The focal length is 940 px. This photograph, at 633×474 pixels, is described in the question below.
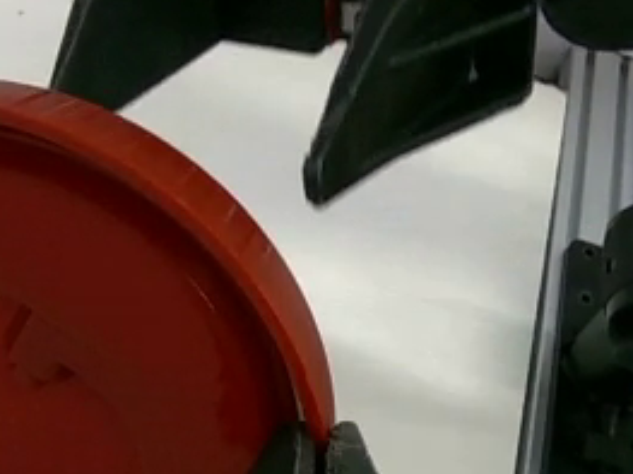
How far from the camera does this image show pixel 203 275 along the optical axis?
0.14 m

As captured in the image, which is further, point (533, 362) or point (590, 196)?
point (590, 196)

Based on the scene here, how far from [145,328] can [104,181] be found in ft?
0.08

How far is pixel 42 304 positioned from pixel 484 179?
57.6 cm

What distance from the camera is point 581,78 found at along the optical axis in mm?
777

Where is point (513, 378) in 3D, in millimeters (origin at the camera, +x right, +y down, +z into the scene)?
(127, 92, 600)

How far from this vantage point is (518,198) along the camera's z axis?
2.265 feet

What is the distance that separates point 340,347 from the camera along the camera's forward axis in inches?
22.93

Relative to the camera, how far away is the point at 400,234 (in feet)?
2.12

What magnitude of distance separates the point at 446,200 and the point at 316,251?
4.37 inches

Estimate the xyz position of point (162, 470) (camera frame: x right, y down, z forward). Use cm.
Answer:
(-2.5, 3.8, 15.0)

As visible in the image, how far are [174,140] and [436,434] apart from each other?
0.863 ft

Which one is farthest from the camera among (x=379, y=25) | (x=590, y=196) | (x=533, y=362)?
(x=590, y=196)

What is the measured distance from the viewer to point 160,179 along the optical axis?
0.426ft

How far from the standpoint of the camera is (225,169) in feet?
2.10

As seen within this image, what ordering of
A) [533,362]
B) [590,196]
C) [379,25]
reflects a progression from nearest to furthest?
[379,25], [533,362], [590,196]

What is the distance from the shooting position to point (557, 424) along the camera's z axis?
57.3 centimetres

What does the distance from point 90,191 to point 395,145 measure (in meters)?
0.11

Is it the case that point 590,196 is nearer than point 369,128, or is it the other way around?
point 369,128

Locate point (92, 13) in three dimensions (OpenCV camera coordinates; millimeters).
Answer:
(-60, -59, 257)

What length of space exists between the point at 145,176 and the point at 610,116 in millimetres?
685

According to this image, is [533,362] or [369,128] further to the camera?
[533,362]

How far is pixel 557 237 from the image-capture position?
2.212 feet
